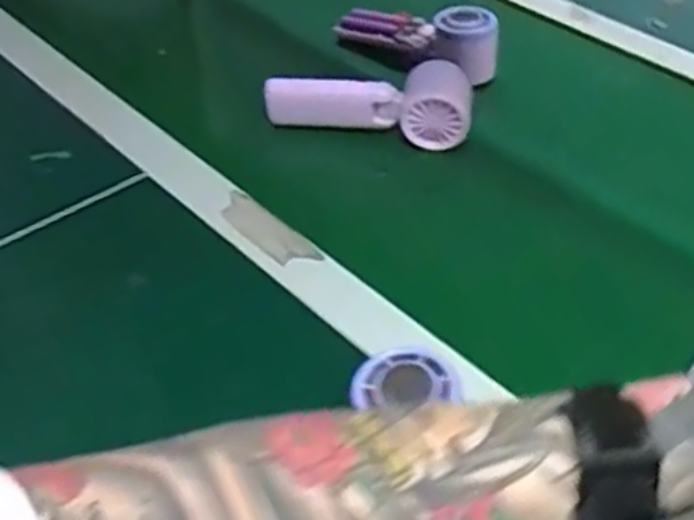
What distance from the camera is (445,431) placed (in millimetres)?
346

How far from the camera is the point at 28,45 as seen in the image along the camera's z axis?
0.867 meters

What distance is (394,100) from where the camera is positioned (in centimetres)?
69.0

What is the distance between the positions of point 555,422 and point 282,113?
42.0 centimetres

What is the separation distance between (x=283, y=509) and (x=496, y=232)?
0.476 m

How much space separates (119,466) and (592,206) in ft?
1.684

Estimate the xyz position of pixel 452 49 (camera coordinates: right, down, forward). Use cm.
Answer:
(9.2, -18.3, 74.2)

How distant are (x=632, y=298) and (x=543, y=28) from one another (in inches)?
10.19

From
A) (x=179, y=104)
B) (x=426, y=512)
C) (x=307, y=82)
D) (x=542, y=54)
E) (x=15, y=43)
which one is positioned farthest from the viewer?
(x=179, y=104)

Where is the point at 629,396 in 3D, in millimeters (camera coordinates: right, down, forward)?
(122, 58, 373)

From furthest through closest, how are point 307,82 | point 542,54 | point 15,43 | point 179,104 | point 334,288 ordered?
point 179,104
point 15,43
point 542,54
point 307,82
point 334,288

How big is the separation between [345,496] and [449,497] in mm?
41

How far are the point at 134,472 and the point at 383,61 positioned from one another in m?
0.586

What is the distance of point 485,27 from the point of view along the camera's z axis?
737 millimetres

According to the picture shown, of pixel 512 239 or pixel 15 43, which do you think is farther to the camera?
pixel 15 43

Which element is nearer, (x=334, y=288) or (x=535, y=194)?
(x=334, y=288)

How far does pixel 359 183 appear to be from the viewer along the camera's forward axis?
0.764 metres

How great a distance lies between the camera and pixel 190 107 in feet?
5.582

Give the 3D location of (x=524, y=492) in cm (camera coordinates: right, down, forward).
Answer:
(7.0, 9.0, 34.5)

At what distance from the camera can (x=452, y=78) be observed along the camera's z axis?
26.95 inches

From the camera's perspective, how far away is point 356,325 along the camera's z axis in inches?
24.48

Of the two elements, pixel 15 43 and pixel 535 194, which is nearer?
pixel 535 194

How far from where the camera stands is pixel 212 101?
1.690 m
